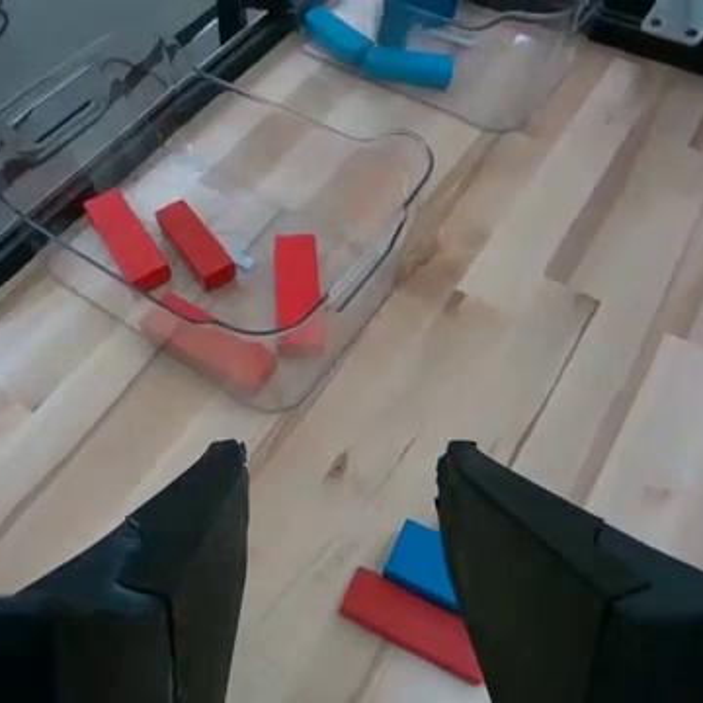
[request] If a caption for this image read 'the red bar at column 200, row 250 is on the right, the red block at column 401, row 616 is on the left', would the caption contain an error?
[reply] yes
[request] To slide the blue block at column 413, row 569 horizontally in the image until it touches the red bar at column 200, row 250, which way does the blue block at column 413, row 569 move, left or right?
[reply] left
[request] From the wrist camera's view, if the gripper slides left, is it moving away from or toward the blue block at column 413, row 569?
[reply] away from
